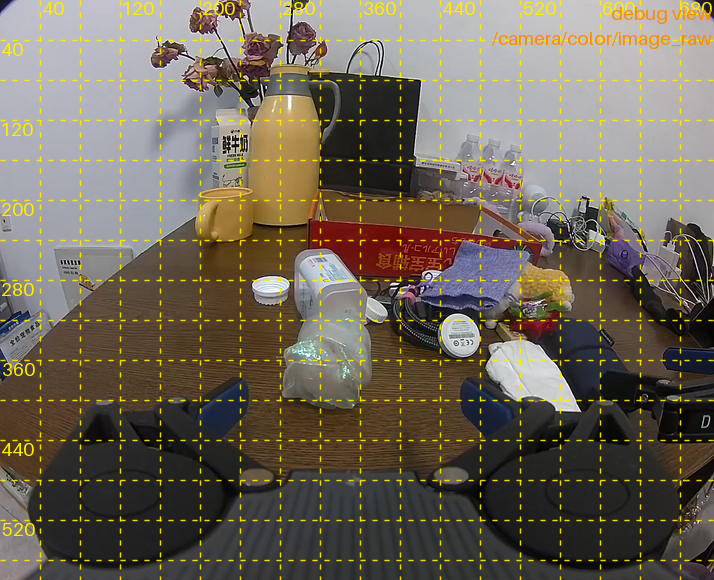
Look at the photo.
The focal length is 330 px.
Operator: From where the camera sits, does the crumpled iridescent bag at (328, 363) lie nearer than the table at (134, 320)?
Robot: Yes
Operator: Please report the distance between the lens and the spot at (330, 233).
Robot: 401 mm
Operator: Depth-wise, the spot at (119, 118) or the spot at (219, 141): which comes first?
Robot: The spot at (219, 141)
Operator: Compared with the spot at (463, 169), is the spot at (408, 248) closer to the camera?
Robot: Yes
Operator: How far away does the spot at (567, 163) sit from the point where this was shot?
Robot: 779 mm
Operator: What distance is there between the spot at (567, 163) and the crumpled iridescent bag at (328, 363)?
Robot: 971 mm
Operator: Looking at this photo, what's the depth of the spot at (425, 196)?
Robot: 717 mm
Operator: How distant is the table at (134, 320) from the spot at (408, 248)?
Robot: 335 mm
